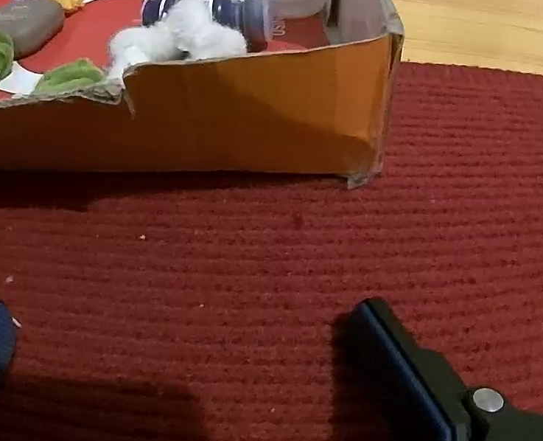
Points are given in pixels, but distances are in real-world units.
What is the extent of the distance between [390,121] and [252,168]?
0.07 meters

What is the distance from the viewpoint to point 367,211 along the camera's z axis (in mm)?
150

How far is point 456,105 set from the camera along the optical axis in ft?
0.62

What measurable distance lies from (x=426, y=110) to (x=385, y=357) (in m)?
0.12

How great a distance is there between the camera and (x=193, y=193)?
0.501 feet

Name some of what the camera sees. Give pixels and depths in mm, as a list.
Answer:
- desk [513,4]: 278 mm

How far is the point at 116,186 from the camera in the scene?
0.503ft

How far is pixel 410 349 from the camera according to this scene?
0.303 feet

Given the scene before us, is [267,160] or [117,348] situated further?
[267,160]

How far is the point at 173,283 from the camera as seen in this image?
0.13 m

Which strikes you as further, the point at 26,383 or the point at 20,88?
the point at 20,88

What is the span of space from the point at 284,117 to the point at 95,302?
0.250ft

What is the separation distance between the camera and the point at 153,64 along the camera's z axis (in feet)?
0.33

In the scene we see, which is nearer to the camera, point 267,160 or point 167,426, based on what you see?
point 167,426

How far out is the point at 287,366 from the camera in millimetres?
116

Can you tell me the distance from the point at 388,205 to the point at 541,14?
0.25 meters

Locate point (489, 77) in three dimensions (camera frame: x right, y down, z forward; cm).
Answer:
(11.4, -6.7, 20.4)

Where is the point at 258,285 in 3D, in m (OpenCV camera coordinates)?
(-0.003, 0.019, 0.132)
